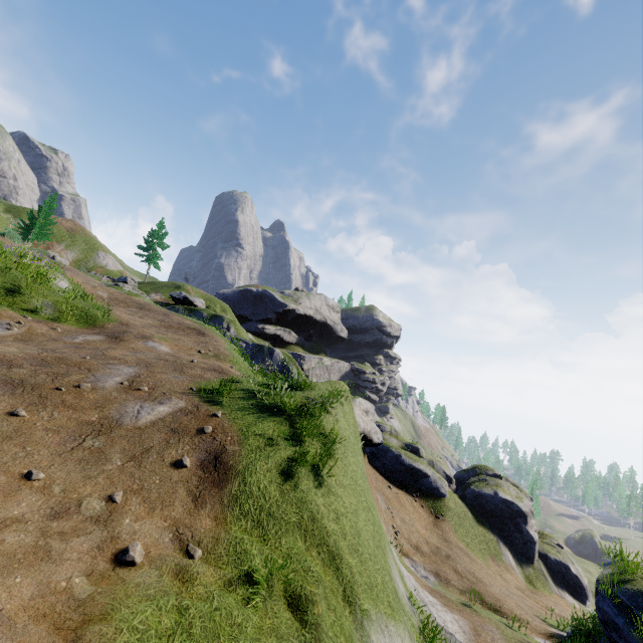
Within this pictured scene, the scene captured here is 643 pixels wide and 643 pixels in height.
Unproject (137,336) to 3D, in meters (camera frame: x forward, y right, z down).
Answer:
(15.53, -8.91, 0.70)

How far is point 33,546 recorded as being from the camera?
4.13 meters

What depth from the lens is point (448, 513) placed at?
22656 mm

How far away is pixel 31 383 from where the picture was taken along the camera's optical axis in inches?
300

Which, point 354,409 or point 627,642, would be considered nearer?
point 627,642

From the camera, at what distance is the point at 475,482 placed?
2598 centimetres

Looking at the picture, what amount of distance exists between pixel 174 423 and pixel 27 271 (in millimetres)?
15209

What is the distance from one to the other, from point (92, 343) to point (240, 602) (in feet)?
39.5

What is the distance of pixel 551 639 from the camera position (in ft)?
41.5

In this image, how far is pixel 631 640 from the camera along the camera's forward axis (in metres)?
8.85

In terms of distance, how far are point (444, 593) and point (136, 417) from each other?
46.3 ft

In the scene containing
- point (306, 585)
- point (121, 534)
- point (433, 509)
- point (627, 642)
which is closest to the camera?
point (121, 534)

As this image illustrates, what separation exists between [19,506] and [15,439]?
1.75 m

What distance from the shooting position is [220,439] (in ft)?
25.0

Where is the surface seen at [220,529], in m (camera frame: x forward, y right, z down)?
(5.82, -1.83, 3.77)

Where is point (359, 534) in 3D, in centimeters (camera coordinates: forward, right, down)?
(811, 95, 539)

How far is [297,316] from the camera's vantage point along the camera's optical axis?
59.9m

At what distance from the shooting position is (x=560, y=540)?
78875 millimetres

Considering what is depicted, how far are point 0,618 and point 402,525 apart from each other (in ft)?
66.4

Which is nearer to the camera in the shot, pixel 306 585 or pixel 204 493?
pixel 306 585

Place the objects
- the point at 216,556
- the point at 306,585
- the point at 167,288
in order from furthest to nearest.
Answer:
the point at 167,288
the point at 306,585
the point at 216,556

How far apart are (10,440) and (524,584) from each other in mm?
30291

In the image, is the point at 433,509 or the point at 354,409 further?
the point at 433,509
